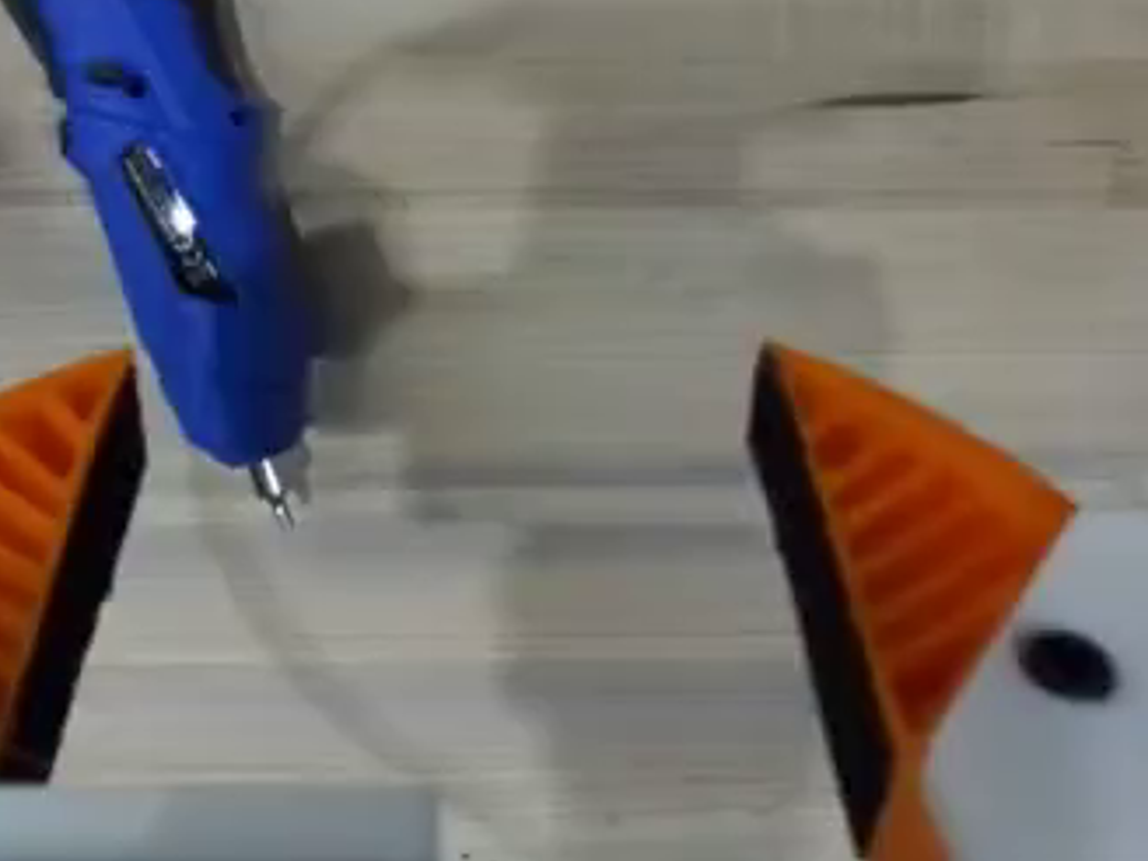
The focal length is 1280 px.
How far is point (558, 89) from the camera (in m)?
0.39
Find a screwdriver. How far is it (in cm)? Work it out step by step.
Position in the image: (145, 92)
Edge pixels: (72, 167), (262, 94)
Apparent span = sqrt((262 - 72)^2 + (167 - 94)^2) = 204 px
True span: about 5.7 cm
Distance from the camera = focal length * true span / apparent span = 1280 * 5.7 / 204 = 35.8 cm
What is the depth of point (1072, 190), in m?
0.40
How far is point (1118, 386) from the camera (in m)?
0.41
